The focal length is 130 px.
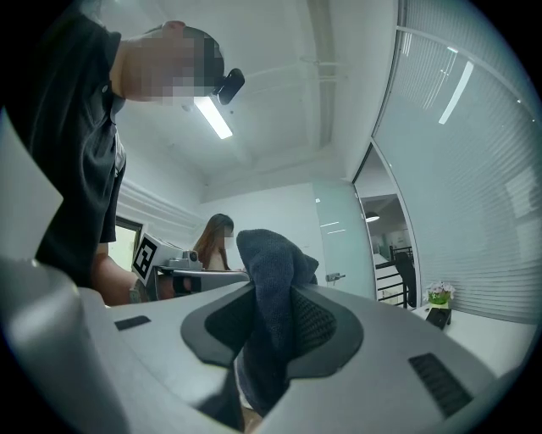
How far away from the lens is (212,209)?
2600 mm

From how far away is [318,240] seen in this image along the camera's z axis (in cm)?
184.1

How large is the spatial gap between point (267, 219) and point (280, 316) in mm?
2101

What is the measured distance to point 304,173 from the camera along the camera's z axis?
2.260 meters

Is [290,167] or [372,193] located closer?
[372,193]

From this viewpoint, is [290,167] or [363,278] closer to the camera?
[363,278]

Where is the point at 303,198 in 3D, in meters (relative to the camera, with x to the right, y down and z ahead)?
(0.530, -0.305, 2.107)

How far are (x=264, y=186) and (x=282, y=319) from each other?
2.423 metres

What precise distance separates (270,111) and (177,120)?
1.586 metres

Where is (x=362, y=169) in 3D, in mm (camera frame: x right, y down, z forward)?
(1243, -643, 1481)

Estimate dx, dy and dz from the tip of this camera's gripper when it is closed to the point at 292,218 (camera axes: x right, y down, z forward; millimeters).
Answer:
(340, -30, 1958)

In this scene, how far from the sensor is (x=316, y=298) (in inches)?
2.80

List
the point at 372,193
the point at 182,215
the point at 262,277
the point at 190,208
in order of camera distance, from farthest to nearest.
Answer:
the point at 190,208
the point at 182,215
the point at 372,193
the point at 262,277

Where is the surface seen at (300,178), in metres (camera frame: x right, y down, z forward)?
(0.513, -0.703, 2.253)

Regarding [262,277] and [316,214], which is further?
[316,214]

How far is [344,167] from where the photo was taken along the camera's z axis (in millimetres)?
1993

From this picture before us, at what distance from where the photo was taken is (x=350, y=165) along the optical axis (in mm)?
1755

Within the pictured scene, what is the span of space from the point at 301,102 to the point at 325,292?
250.8 centimetres

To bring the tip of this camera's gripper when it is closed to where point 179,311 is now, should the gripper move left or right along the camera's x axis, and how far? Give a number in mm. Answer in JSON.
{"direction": "left", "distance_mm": 40}

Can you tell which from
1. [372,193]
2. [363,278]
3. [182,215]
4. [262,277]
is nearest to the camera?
[262,277]

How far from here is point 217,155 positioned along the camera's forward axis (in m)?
2.411

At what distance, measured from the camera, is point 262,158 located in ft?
8.733

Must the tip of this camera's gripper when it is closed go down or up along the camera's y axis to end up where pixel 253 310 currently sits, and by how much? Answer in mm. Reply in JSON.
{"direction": "down", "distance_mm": 24}

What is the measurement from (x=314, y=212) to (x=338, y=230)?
467 mm

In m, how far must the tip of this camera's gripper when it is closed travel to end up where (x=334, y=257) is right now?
1.889

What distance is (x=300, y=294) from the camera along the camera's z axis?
82 millimetres

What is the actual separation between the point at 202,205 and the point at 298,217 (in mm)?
2146
